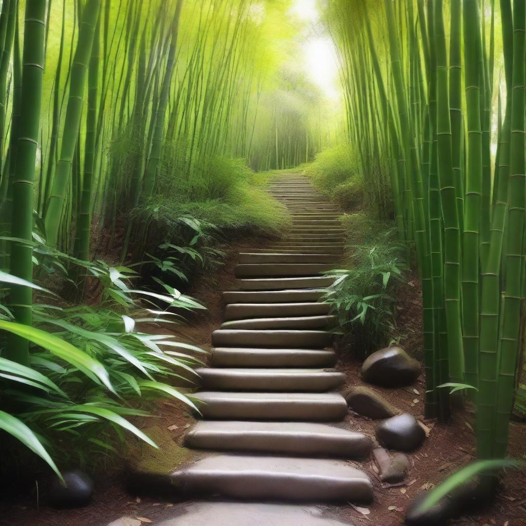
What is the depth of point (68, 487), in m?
1.31
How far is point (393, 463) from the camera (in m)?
1.66
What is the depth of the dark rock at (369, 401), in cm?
200.6
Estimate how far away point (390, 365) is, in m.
2.13
